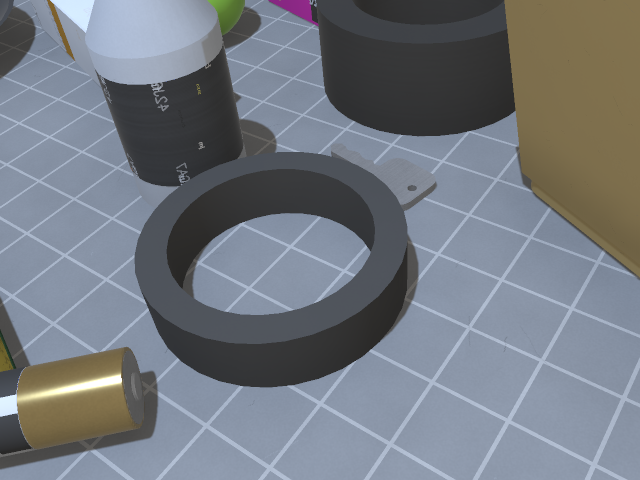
> What's the 3D distance the key located at (x=394, y=174) to point (x=250, y=3)? (in mm) Digits only.
211
> Estimate depth: the battery located at (x=70, y=400). (in mm) Digits only.
197
> If I'm looking through this camera, how far away is the key located at (x=394, y=174)? (in mm) Digits only.
291
